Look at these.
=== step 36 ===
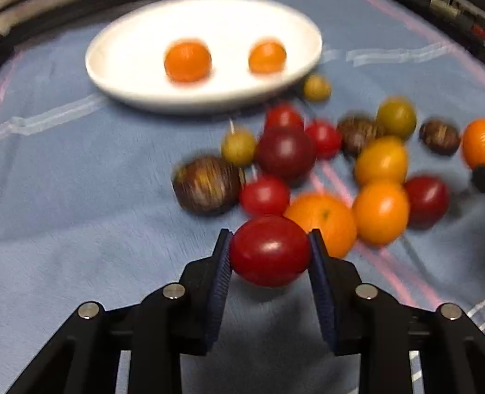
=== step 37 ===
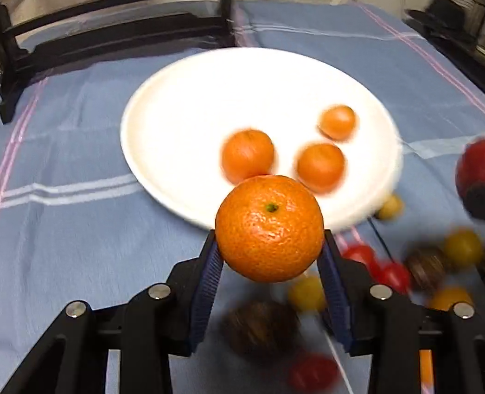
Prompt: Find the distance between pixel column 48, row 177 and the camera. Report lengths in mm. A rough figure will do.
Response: About 233 millimetres

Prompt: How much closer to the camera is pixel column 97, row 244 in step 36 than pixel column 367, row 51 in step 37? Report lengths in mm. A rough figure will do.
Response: 247 millimetres

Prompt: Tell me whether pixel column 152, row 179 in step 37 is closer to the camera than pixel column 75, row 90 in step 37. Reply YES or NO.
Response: YES

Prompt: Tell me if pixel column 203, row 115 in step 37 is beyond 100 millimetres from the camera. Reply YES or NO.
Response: YES

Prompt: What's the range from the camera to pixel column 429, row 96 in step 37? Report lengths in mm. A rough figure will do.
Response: About 344 millimetres

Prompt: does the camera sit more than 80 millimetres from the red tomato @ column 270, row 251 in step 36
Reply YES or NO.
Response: YES

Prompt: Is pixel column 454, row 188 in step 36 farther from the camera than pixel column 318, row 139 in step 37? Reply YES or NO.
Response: NO

